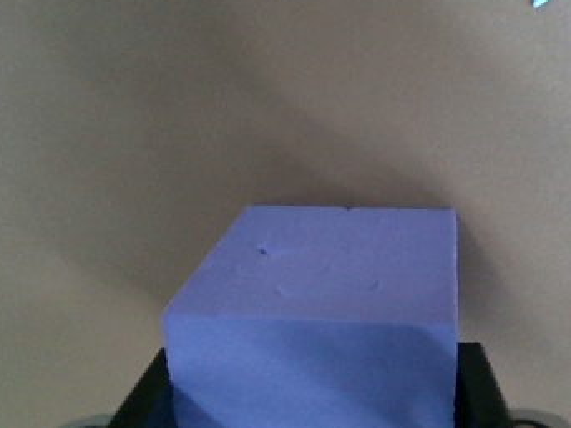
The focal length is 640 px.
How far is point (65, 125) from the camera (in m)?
0.180
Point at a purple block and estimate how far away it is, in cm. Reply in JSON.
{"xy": [311, 332], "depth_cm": 11.9}
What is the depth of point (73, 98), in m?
0.177
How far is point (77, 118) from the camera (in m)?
0.179
